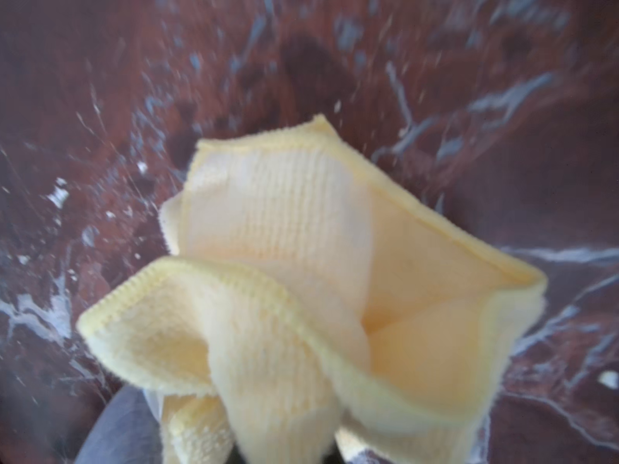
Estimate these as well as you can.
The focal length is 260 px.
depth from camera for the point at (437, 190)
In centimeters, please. 9.7 cm
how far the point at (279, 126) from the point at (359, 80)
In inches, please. 1.2 in
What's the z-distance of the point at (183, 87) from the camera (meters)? 0.096 m
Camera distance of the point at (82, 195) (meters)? 0.114 m
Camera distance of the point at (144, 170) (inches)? 4.2 in
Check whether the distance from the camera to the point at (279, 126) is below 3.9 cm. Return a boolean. false
